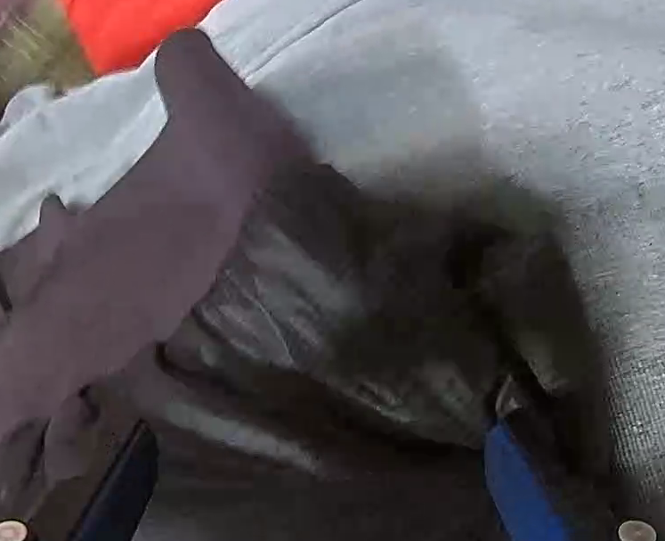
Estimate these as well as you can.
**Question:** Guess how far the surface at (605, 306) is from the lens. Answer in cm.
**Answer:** Close to 13 cm.

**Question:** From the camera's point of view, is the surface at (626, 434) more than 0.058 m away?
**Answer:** Yes

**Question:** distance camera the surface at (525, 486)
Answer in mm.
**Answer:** It's 91 mm away.

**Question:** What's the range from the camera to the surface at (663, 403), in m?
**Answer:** Its depth is about 0.12 m.

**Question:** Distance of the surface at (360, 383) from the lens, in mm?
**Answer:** 136 mm from the camera.

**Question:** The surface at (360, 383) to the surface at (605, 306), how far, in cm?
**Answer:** Roughly 7 cm.

